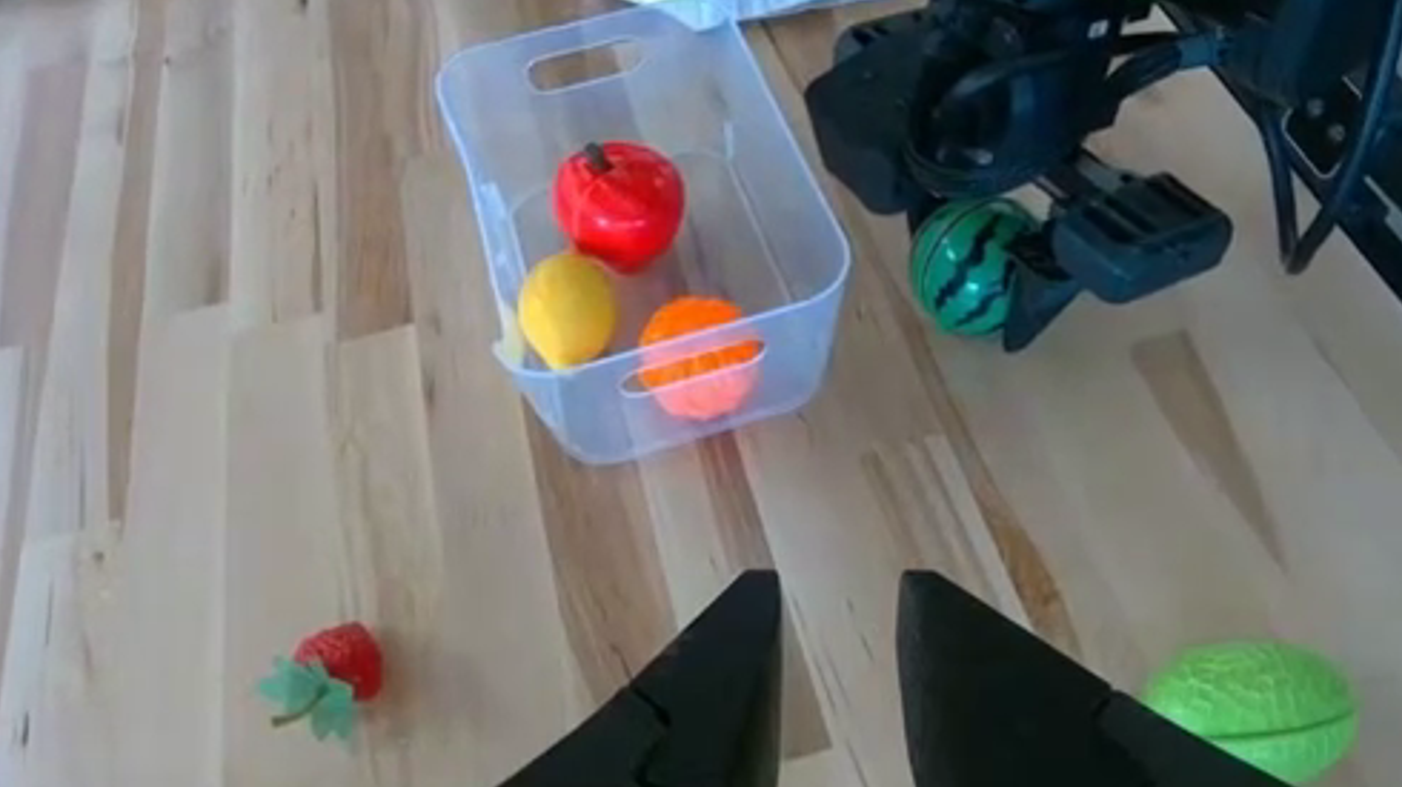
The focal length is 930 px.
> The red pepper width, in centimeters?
6.2 centimeters
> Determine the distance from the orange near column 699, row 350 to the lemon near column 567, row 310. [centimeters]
7.7 centimeters
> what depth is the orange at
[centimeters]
34.2 centimeters
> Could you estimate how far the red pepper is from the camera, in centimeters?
40.7 centimeters
